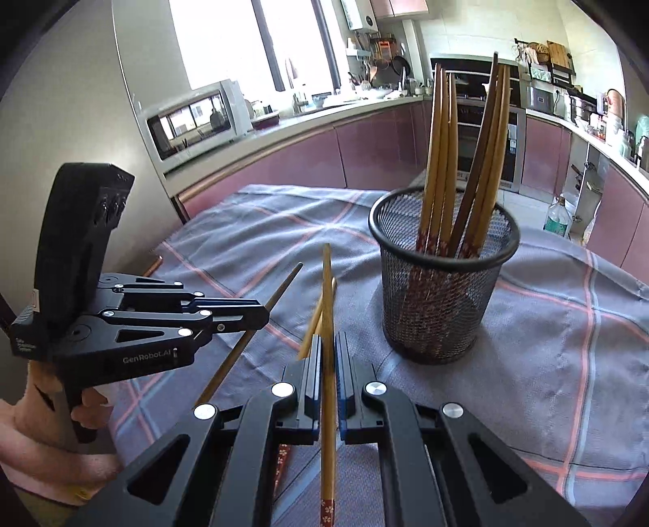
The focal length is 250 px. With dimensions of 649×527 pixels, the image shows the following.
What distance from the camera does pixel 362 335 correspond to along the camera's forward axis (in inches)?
7.64

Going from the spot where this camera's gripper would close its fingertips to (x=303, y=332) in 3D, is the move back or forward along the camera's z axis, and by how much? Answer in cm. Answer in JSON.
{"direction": "forward", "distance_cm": 7.9}

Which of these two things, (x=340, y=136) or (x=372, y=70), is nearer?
(x=340, y=136)

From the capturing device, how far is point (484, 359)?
152mm

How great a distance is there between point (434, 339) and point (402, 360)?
0.04 metres

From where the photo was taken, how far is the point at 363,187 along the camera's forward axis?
126.3 centimetres

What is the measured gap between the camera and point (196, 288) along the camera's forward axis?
0.934 feet

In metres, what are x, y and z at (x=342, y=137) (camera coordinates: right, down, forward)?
(0.073, -0.651, 0.994)

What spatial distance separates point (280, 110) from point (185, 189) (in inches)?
40.96

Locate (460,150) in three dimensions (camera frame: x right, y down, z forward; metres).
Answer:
(1.208, -1.170, 1.767)

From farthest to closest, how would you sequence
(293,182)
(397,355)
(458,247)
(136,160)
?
(293,182) → (136,160) → (397,355) → (458,247)

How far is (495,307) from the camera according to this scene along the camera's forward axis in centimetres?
17.9

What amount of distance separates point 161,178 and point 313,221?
38.5 cm

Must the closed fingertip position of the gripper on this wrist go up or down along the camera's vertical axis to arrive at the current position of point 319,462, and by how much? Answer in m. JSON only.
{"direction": "down", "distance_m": 0.079}

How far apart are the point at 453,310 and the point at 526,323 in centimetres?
10.7

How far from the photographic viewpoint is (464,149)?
1.74 metres

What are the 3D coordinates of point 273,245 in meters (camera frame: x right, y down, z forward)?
(-0.066, -0.044, 0.310)

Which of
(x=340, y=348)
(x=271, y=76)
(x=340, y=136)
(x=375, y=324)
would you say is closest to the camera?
(x=340, y=348)

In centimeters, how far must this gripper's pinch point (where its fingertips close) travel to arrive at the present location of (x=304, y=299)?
11.1

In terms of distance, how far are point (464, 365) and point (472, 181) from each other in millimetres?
128

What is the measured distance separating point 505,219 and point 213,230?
1.325 feet

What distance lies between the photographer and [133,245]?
1.359ft

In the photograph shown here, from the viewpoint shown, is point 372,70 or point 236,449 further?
point 372,70

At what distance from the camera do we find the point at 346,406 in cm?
7.4

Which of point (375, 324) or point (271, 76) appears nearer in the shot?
point (375, 324)

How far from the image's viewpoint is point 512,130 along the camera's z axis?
1306 mm

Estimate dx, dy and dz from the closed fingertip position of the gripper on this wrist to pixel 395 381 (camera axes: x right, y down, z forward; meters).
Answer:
(0.047, 0.033, 0.028)
